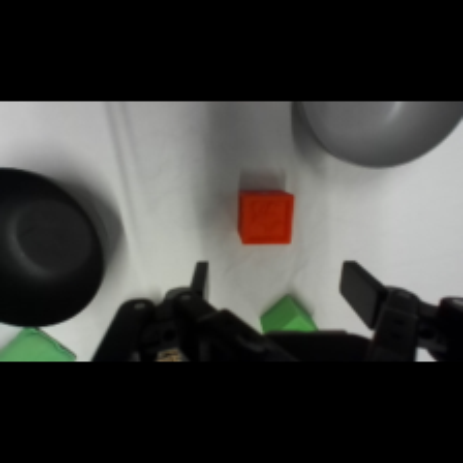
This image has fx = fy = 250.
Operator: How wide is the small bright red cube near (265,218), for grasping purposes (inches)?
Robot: About 2.2 inches
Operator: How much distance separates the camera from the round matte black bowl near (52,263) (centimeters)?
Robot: About 32.5 centimeters
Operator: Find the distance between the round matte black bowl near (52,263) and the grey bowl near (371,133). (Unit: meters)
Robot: About 0.433 meters
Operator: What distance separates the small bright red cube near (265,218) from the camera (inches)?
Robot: About 10.7 inches
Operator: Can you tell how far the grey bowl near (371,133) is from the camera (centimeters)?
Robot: About 30.2 centimeters
